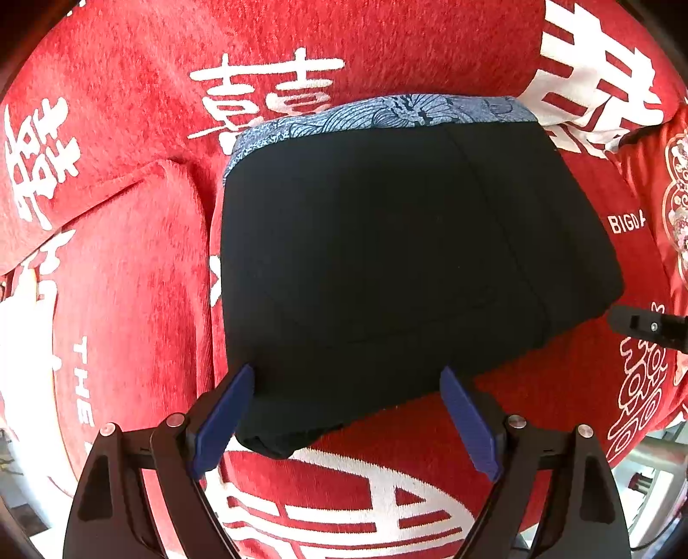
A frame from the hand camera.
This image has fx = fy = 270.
**Report the depth value at point <399, 224>.**
13.1 centimeters.

**Report the depth value at point <476, 314>.**
11.8 centimeters.

**Report the depth value at point <326, 210>.**
13.2 centimeters.

**Report the depth value at point <342, 416>.**
10.9 centimeters.

